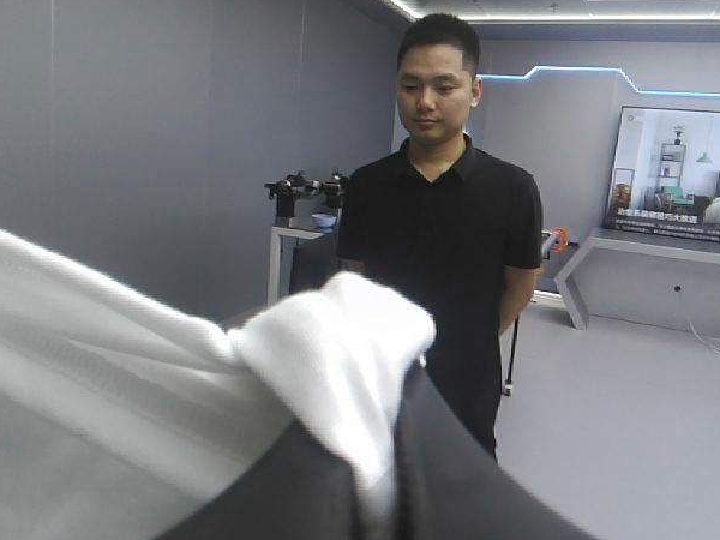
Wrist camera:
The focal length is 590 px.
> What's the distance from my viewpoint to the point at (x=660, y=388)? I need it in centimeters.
The distance between the lens and the point at (x=660, y=388) is 367.6cm.
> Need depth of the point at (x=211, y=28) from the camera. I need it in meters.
The range from the camera to the point at (x=211, y=28) is 2.938m.
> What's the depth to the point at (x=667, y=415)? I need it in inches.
The camera is separated from the point at (x=667, y=415) by 130.4in.
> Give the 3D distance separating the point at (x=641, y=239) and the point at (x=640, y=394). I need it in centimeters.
The distance separating the point at (x=641, y=239) and the point at (x=640, y=394) is roughly 190.8cm.
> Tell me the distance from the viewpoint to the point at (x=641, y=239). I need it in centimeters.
Looking through the camera, the point at (x=641, y=239) is about 501.6cm away.
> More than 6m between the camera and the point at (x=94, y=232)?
no
